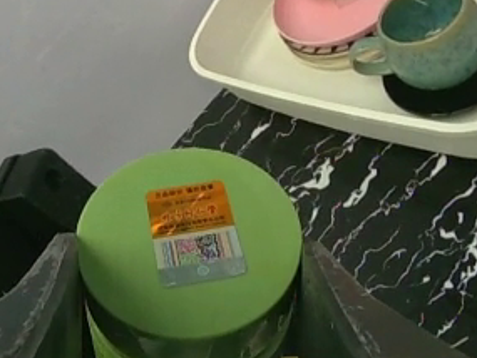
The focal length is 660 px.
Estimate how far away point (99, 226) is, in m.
0.144
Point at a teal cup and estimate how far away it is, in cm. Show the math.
Position in the image: (437, 9)
Endpoints: (385, 9), (467, 78)
Apparent size = sqrt((467 - 385)^2 + (78 - 9)^2) = 107 px
Physical size: about 10.5 cm
Depth = focal length * physical size / apparent size = 660 * 10.5 / 107 = 64.8 cm
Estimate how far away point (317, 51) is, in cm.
75.8
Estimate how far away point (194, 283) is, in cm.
13.6
